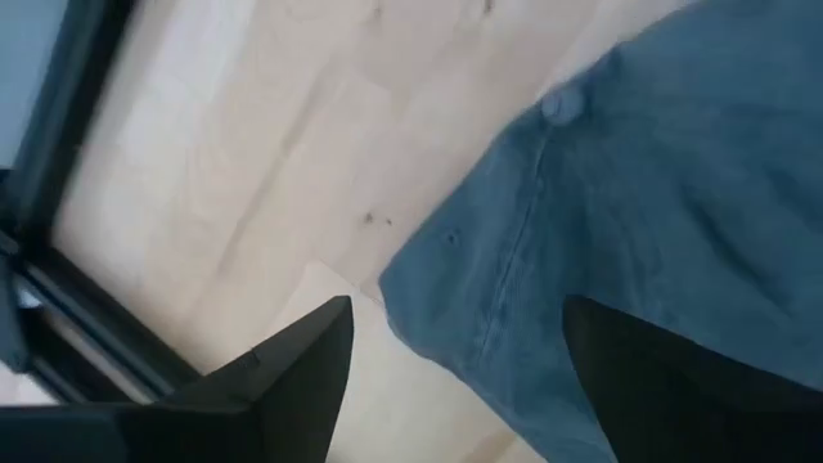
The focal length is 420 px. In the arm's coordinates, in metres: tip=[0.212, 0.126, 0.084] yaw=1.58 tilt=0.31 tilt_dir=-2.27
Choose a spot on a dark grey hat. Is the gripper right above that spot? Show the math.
Dark grey hat: pixel (635, 203)
Going straight down, the gripper lands at: (471, 270)
Error right in the image ≈ 0.055 m
Error up in the image ≈ 0.024 m
Image right, in the arm's axes = (cos(yaw), sin(yaw)) = (cos(1.58), sin(1.58)) = (-0.009, 1.000)
Image up, in the arm's axes = (-sin(yaw), cos(yaw)) = (-1.000, -0.009)
Move = error right · image right + error up · image up = 0.055 · (-0.009, 1.000) + 0.024 · (-1.000, -0.009) = (-0.024, 0.055) m
Target = tip + move = (0.212, 0.126) + (-0.024, 0.055) = (0.188, 0.181) m
Distance to move = √((-0.024)² + 0.055²) = 0.060 m
Lined up (within 0.02 m)? 0.060 ≥ 0.02, so no
